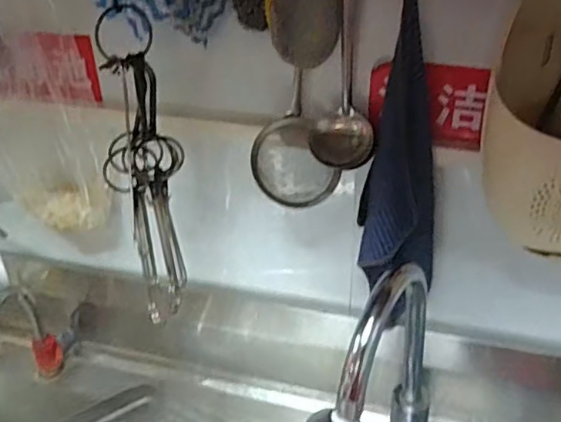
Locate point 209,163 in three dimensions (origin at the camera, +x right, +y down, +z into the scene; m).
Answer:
(-0.088, -0.060, 0.709)

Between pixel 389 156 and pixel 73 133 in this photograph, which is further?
pixel 73 133

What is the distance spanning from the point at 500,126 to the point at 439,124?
100 mm

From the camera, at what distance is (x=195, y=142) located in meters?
0.696

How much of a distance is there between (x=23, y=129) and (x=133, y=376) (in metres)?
0.377

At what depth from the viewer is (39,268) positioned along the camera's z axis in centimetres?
89.5

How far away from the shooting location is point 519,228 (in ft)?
1.745

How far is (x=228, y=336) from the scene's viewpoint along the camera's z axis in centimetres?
80.5

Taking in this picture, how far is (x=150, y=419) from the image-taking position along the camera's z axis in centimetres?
70.8

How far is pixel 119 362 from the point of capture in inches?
32.91

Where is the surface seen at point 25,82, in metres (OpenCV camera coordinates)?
(-0.284, -0.145, 0.634)

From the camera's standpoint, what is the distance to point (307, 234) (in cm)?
71.5

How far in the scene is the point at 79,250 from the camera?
33.30 inches

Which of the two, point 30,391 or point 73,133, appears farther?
point 30,391

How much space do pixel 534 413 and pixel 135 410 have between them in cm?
49.9

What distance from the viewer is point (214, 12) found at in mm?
566

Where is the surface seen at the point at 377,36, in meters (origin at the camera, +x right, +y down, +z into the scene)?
(0.099, -0.179, 0.561)

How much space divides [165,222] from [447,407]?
1.410 ft

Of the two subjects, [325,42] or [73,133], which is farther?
[73,133]

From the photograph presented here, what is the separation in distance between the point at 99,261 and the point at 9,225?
0.137 metres

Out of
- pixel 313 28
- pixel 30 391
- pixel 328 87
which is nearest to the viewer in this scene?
pixel 313 28

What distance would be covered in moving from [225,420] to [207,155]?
352 mm

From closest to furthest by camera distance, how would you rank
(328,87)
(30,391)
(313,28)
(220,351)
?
(313,28), (328,87), (220,351), (30,391)
